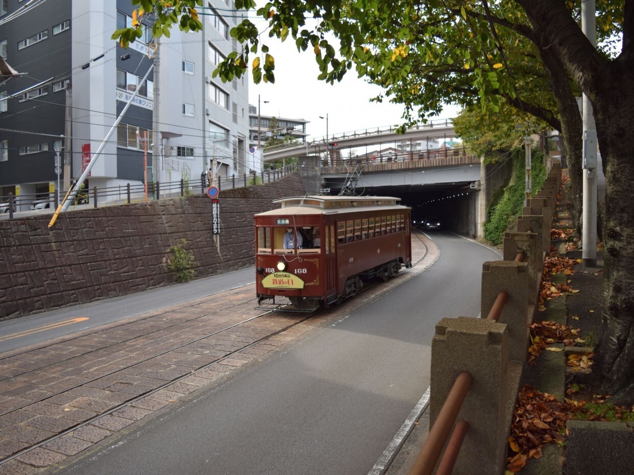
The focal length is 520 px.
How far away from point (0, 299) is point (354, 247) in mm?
10677

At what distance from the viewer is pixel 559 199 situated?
24572 millimetres

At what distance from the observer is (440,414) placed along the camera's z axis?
112 inches

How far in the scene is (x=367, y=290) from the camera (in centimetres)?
1686

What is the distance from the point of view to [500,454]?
3579 mm

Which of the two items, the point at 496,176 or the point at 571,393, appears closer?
the point at 571,393

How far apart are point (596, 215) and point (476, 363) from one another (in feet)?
31.4

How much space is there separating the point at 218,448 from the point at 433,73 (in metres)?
12.2

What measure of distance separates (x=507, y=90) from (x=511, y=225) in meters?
16.4

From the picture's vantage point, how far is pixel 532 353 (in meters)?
5.98

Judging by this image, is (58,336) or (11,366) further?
(58,336)

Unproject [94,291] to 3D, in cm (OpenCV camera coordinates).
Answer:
(-795, 194, 1869)

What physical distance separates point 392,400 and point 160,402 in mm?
3305

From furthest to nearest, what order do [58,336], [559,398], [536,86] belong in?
1. [536,86]
2. [58,336]
3. [559,398]

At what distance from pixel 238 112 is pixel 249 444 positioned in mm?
43997

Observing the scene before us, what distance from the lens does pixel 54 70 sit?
31770 mm

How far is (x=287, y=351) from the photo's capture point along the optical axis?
32.5ft

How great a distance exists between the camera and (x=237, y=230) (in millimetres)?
28445

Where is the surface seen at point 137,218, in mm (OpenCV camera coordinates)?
(-7557, -798, 22072)

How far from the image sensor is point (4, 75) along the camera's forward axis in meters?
22.7

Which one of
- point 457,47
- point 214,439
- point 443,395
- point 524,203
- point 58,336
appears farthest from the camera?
point 524,203

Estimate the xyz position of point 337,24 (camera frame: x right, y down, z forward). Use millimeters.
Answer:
(224, -2353, 5703)

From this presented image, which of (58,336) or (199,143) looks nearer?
(58,336)
